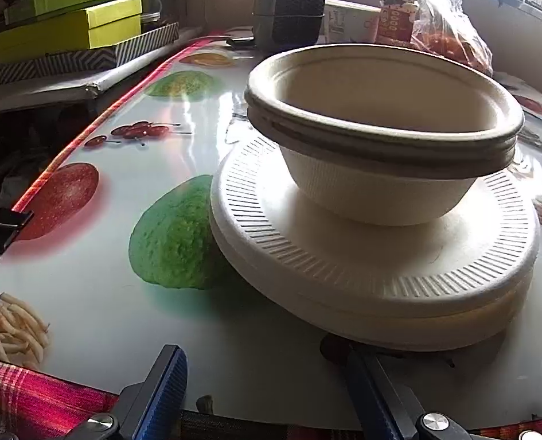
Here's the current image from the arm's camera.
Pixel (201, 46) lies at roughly 20.4 inches from the camera.
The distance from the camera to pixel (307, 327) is 5.4 inches.
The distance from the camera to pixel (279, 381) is 4.7 inches.
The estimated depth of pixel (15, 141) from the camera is 29.6 inches.
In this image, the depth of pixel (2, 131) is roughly 29.4 inches.
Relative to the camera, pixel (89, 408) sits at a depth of 4.1 inches.
